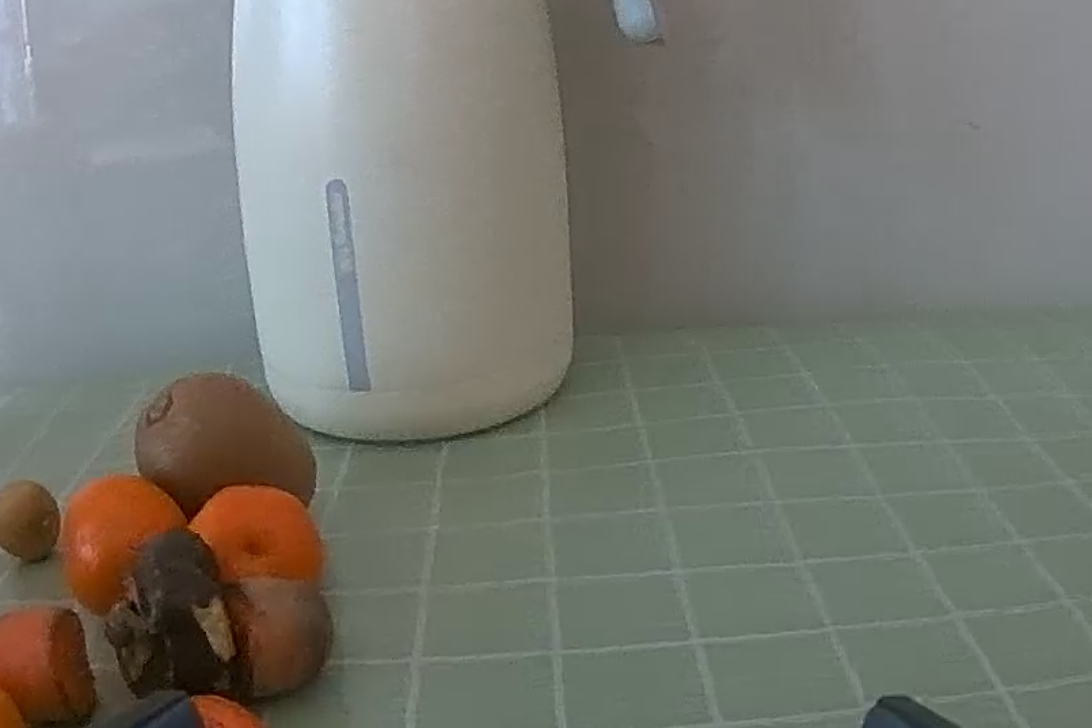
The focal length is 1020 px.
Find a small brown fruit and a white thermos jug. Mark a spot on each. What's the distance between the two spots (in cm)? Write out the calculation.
Small brown fruit: at (284, 624), depth ≈ 23.5 cm
White thermos jug: at (396, 86), depth ≈ 32.3 cm
Gap across the image ≈ 16.7 cm
Depth gap = 32.3 - 23.5 = 8.8 cm
Straight-line distance = √(gap across the image² + depth gap²) = √(16.7² + 8.8²) = 18.9 cm
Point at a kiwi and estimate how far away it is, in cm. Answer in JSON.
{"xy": [208, 434], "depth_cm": 28.3}
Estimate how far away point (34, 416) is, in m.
0.429
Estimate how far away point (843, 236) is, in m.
0.469
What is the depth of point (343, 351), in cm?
35.7
